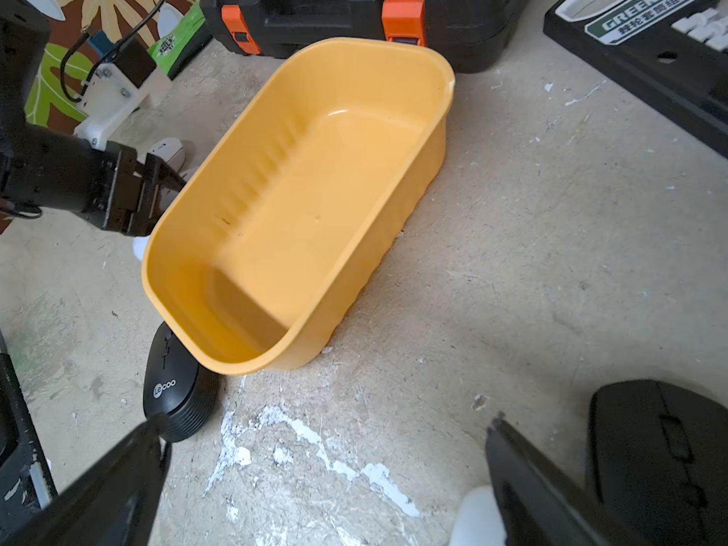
> how far sideways is the yellow bin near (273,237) from the tool tip
A rough figure will do. Answer in a sentence.
That's 4cm left.
> gripper pushed 10cm where it points... still short of the yellow bin?
Yes.
